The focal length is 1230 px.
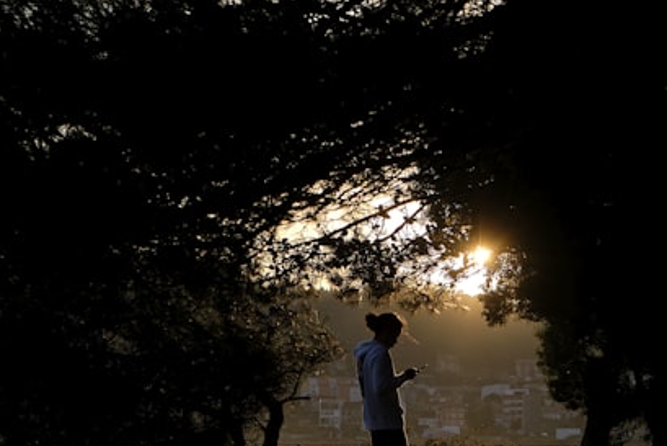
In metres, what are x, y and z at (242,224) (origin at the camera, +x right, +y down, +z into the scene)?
(-0.68, 0.01, 9.32)

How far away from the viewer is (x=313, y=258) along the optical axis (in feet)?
40.1

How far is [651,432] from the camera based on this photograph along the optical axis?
26.2m

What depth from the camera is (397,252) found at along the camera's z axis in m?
13.8

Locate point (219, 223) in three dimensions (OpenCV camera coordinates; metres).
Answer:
(-0.84, 0.00, 9.15)

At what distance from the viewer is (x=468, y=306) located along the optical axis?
84.0ft

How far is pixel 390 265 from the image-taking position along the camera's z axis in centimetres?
1366

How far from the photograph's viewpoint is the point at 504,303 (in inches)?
1023

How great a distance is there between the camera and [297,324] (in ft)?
86.5

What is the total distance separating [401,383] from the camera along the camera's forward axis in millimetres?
8975

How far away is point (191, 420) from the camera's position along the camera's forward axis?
90.4ft
